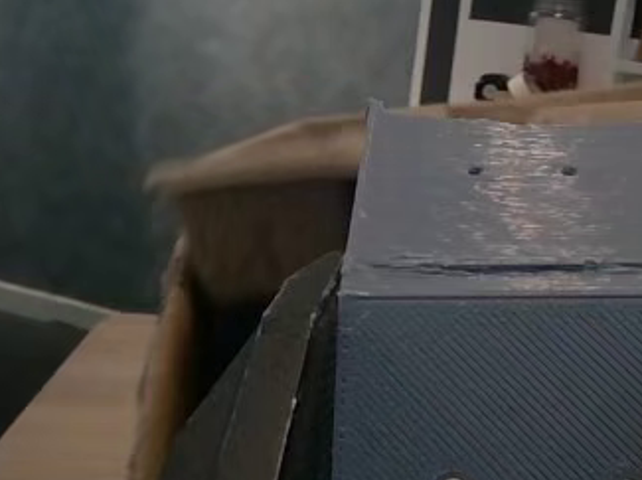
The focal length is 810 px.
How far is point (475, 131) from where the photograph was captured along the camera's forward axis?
0.116m

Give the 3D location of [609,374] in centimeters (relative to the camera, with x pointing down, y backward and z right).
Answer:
(1.4, -8.1, 3.0)

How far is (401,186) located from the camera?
0.345 ft

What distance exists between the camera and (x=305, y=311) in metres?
0.087

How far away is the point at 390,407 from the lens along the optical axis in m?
0.084

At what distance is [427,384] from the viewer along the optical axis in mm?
84

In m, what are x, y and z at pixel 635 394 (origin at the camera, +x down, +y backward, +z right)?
(0.016, -0.080, 0.032)

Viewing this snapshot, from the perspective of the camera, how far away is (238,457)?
0.232ft

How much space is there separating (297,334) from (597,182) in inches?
1.78

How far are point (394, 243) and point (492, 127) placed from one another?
0.032 m

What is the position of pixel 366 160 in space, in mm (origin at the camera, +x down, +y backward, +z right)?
(-11, -112, 6)

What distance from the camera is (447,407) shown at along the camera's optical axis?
83mm

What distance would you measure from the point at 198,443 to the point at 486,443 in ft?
0.091

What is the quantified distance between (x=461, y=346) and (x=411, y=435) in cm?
1.0

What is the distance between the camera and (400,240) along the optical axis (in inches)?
3.75

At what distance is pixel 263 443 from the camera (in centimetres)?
7.1
